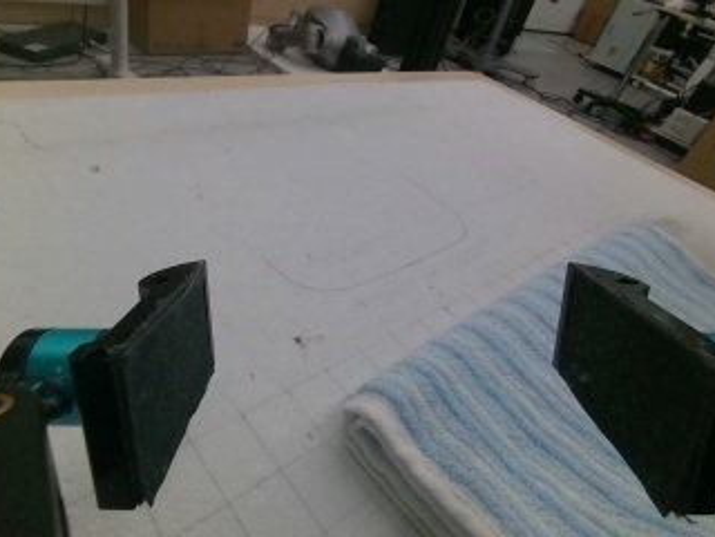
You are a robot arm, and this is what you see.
From where this photo was taken, how far away is point 680,110, in metres? Answer in JSON.
=> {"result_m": 3.053}
From where this photo was taken, how far away is point 713,453, in metres? Answer in JSON.
=> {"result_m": 0.065}
From where this photo was taken, how far away is point 307,101, in metres? Answer in JSON.
=> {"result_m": 0.415}
From where this photo was taken, how far away is point 166,497, in metres? Answer in JSON.
=> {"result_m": 0.137}
From where this photo was taken, how far away is point 579,139, in metres? Answer in JSON.
=> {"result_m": 0.553}
From where this photo was taken, how far away is point 631,291, in metres? Answer in JSON.
=> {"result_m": 0.087}
